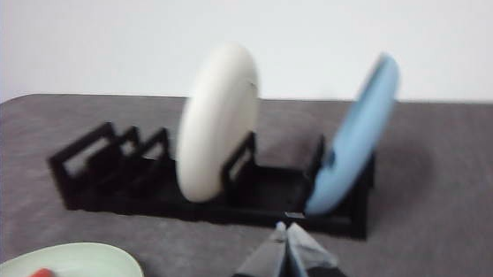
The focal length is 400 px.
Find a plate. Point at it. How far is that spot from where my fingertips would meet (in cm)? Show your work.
Where the fingertips would meet: pixel (287, 236), depth ≈ 13.4 cm
Plate: pixel (219, 117), depth ≈ 40.3 cm
Ahead = object depth - fingertip depth = 40.3 - 13.4 = 26.9 cm
Right of the fingertips ≈ -6.9 cm
Down from the fingertips ≈ -6.9 cm
Distance = √(ahead² + right² + down²) = √(26.9² + (-6.9)² + (-6.9)²) = 28.6 cm
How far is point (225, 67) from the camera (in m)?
0.393
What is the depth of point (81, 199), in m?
0.520
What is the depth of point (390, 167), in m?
0.556
